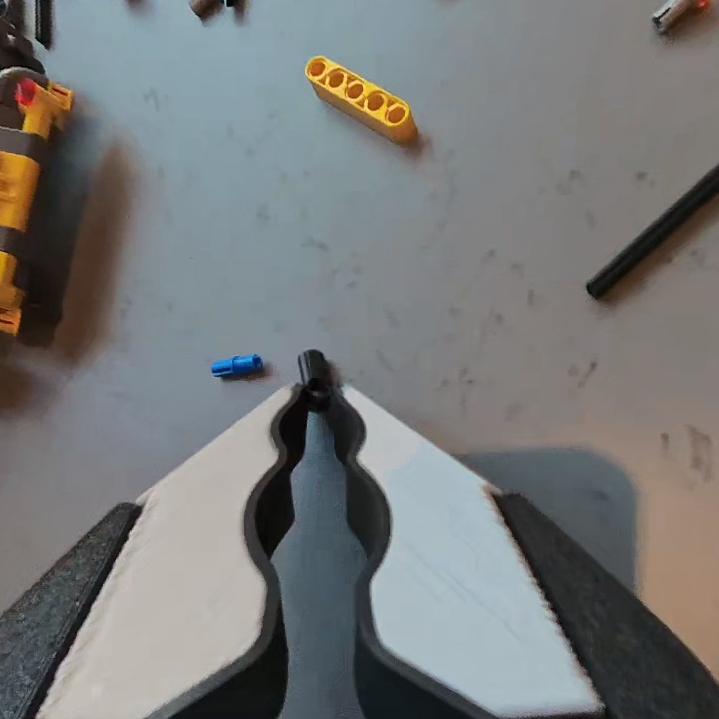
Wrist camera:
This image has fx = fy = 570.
[request] Which has more distance from the camera: the black axle near column 676, row 217 or the yellow beam near column 359, row 99?
[reply] the yellow beam
[request] Which is closer to where the photo was taken from, the point at column 666, row 224 or the point at column 440, row 159?
[reply] the point at column 666, row 224
[request] Report the depth value at the small blue pin near column 236, row 366.
[reply] 16.7 cm
[request] Tell me how far into the scene the small black pin near column 312, row 368 sits, measured from the camera.
[reply] 15.6 cm
[request] Find the depth of the point at column 225, row 85.
[reply] 20.5 cm
[request] Which one is closer to the lens, the point at column 126, row 542 or the point at column 128, row 708, in this image?
[reply] the point at column 128, row 708
[request] How much farther away does the point at column 219, row 81 sit than the point at column 428, row 423?
[reply] 5.8 cm
[request] how far is the yellow beam near column 359, row 99 from the small blue pin near column 236, row 366 in real life
[reply] 8.2 cm
